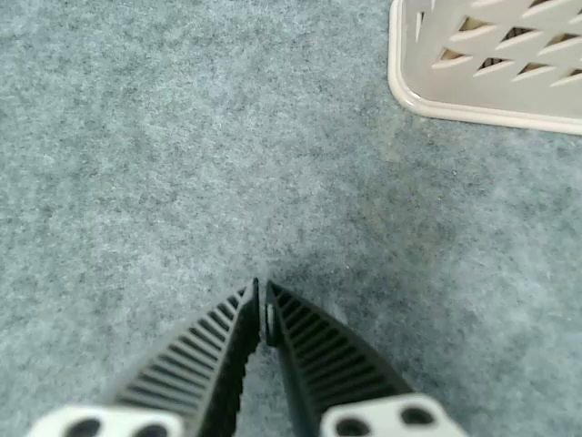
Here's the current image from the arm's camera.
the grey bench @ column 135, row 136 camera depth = 0.159 meters.
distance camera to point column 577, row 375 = 0.153 meters.
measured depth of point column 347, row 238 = 0.158 meters.
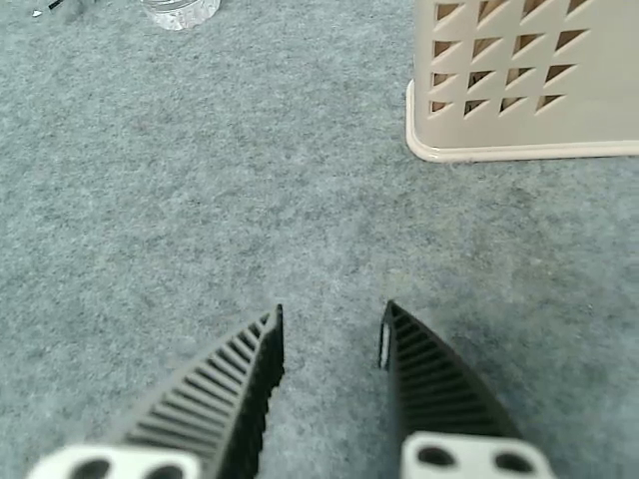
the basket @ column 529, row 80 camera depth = 0.190 meters.
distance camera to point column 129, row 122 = 0.278 meters.
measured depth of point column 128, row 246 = 0.222 meters.
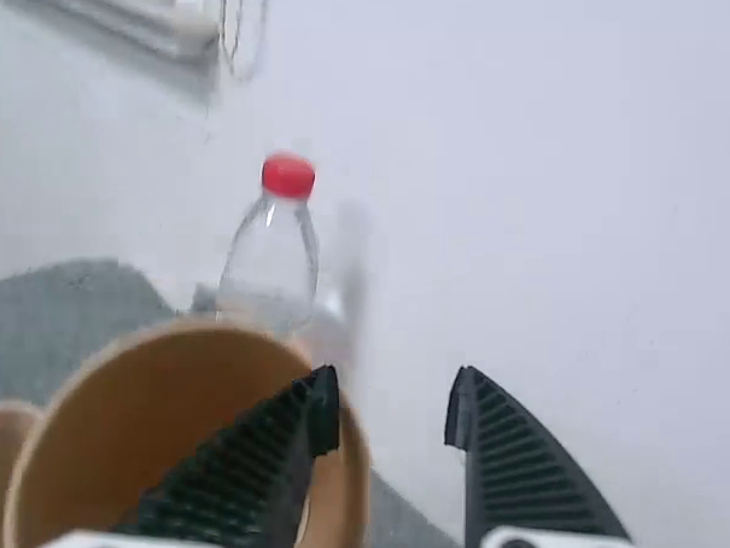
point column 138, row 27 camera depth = 0.453 meters.
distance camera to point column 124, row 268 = 0.564 meters.
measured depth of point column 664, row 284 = 0.294 meters.
